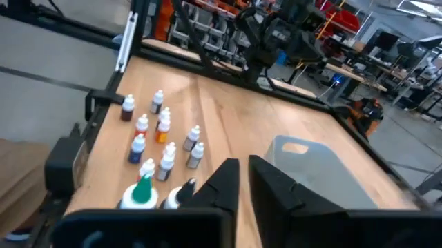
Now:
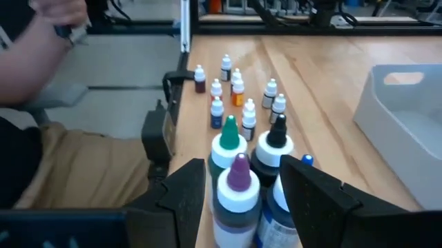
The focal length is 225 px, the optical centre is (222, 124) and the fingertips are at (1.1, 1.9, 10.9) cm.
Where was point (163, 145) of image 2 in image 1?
[69, 178]
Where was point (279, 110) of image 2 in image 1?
[197, 156]
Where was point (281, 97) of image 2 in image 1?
[200, 146]
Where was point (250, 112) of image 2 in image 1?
[169, 156]
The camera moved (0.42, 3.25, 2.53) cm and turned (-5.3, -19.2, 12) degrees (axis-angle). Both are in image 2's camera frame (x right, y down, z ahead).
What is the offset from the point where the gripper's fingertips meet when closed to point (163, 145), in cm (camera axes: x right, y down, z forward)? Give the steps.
In image 1: (69, 178)
Lens distortion: small
Without the rotation = (69, 178) rotated by (5.3, 19.2, -12) degrees = (173, 169)
Shift in y = 169 − 145 = 24 px
Pixels from centre = 169 − 124 = 45 px
Depth = (focal length × move down − pixels from centre × move ahead) / shift = (225 × 3.25 − 45 × 2.53) / 24 = (731.25 − 113.85) / 24 = 617.4 / 24 = 25.7 cm
Right of the camera = (x − centre x) × depth / focal length = (163 − 222) × 25.7 / 225 = -6.7 cm
Down from the camera = (y − centre y) × depth / focal length = (145 − 124) × 25.7 / 225 = 2.4 cm
From the fingertips = (right, down, depth) − fingertips = (-6.7, 2.4, 25.7) − (1.1, 1.9, 10.9) = (-7.8, 0.5, 14.8) cm
Between the fingers? no
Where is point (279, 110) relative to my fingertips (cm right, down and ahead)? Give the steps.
In image 1: (197, 156)
Lens distortion: small
Without the rotation = (197, 156) rotated by (5.3, 19.2, -12) degrees = (278, 132)
Shift in y = 132 − 110 = 22 px
Pixels from centre = 132 − 124 = 8 px
Depth = (focal length × move down − pixels from centre × move ahead) / shift = (225 × 3.25 − 8 × 2.53) / 22 = (731.25 − 20.24) / 22 = 711.01 / 22 = 32.3 cm
Right of the camera = (x − centre x) × depth / focal length = (279 − 222) × 32.3 / 225 = 8.2 cm
Down from the camera = (y − centre y) × depth / focal length = (110 − 124) × 32.3 / 225 = -2.0 cm
From the fingertips = (right, down, depth) − fingertips = (8.2, -2.0, 32.3) − (1.1, 1.9, 10.9) = (7.1, -3.9, 21.4) cm
Between the fingers? no
